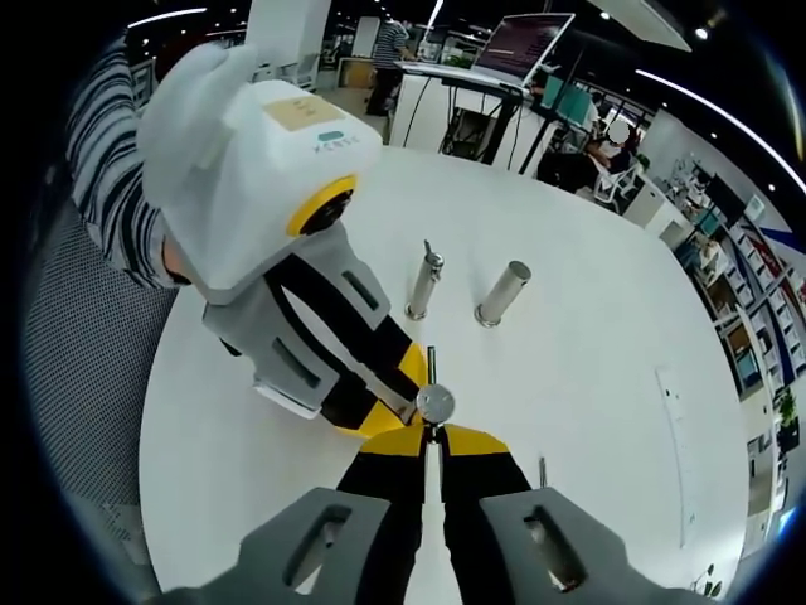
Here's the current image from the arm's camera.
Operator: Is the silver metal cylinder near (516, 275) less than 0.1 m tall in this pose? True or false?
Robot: true
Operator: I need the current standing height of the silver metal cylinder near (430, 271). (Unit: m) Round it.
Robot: 0.06 m
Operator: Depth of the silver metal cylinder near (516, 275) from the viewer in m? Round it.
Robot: 0.19 m
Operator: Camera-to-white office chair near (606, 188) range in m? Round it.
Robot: 1.69 m
